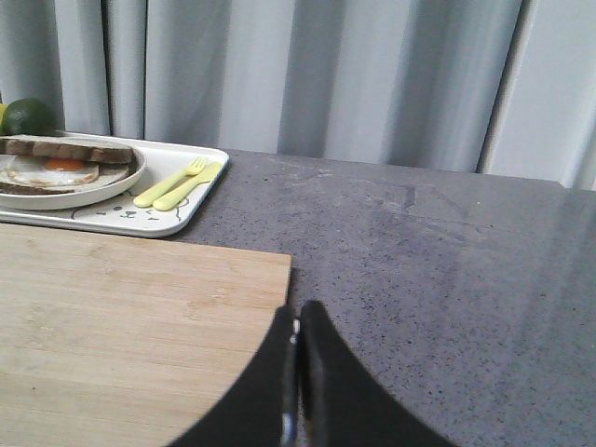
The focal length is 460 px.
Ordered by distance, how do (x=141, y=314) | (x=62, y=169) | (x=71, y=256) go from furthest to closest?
(x=62, y=169)
(x=71, y=256)
(x=141, y=314)

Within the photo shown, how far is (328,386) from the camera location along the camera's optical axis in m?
0.08

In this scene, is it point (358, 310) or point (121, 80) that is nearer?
point (358, 310)

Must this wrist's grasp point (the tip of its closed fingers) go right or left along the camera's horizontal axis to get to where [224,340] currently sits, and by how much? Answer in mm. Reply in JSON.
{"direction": "left", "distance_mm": 52}

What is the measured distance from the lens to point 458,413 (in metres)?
0.30

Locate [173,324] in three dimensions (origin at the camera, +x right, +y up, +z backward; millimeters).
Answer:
(-87, -80, -331)

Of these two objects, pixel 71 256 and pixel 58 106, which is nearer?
pixel 71 256

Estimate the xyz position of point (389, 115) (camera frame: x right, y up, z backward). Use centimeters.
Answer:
(14.9, 15.4, -72.5)

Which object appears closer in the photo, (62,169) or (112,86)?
(62,169)

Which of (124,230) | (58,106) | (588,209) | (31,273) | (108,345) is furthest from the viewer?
(58,106)

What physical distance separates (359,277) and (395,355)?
104mm

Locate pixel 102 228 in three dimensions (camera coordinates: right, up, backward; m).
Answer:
(-0.193, -0.016, -0.462)

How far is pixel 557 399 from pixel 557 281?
0.17 metres

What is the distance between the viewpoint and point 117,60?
714mm

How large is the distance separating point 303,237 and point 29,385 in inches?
11.41

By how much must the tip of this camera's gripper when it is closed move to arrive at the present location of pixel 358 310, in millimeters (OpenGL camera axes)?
(51, -51, -274)

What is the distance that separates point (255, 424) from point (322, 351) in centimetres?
2.5

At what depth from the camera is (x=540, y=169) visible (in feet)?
2.37

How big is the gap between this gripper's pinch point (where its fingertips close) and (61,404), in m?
0.21

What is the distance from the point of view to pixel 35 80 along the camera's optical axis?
755 mm

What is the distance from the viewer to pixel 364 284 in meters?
0.43

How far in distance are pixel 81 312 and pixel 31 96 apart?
1.873 ft

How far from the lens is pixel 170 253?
16.34 inches

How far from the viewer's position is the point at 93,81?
72.5cm

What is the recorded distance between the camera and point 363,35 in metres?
0.69

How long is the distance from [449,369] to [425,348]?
2.3 centimetres

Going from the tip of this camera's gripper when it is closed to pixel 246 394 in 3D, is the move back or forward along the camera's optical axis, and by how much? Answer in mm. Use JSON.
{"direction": "back", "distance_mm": 42}
